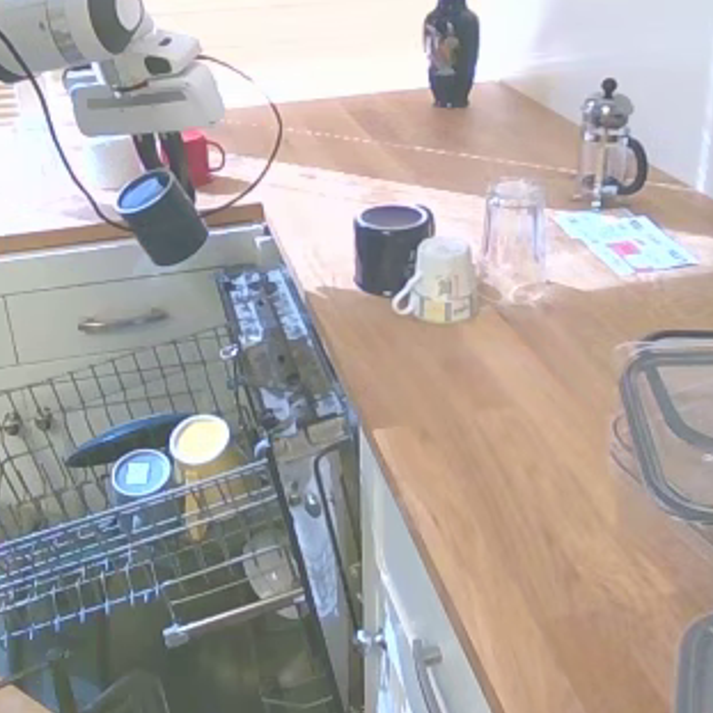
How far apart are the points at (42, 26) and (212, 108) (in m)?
0.224
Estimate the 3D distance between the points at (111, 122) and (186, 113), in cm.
11.3
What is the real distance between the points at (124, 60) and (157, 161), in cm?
15.6
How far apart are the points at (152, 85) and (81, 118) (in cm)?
13.5
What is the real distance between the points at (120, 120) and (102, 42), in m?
0.195
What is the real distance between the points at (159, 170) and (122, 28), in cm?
25.0
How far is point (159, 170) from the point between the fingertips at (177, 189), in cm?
3.8
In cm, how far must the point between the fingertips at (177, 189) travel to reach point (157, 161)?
5.0
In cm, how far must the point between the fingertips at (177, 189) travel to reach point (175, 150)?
6.6
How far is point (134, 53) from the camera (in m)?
1.043
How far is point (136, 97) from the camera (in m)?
1.101
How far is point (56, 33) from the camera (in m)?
0.937
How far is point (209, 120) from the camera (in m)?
1.079
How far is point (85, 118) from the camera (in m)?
1.145
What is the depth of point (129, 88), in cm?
107.9
